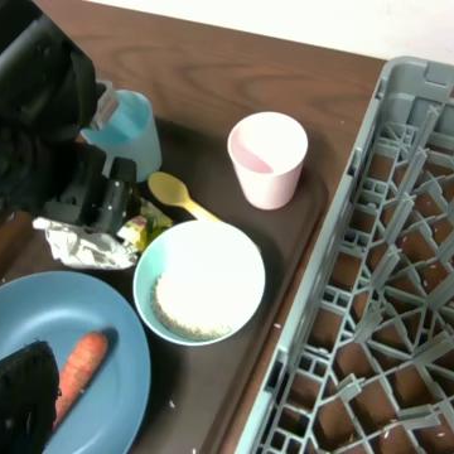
To fit around the bowl at <207, 256>, the fingers should spread 12.0 cm.
